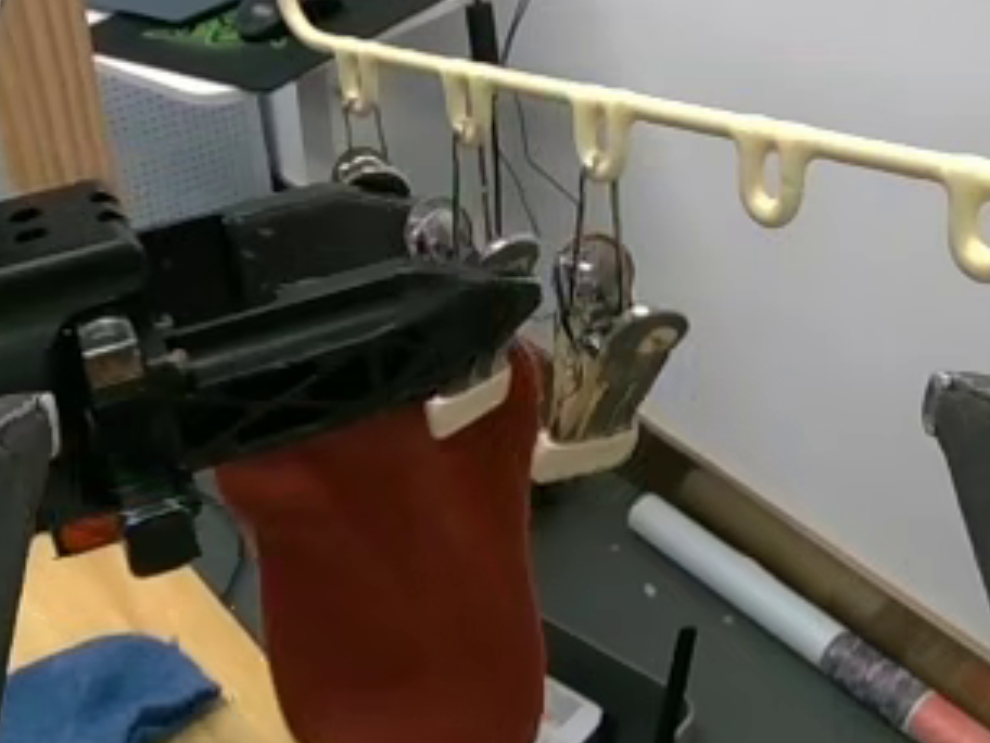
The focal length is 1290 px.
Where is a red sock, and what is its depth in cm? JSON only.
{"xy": [392, 532], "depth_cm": 29.8}
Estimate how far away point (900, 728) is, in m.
1.182
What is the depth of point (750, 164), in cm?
20.4
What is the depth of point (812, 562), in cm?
131.4
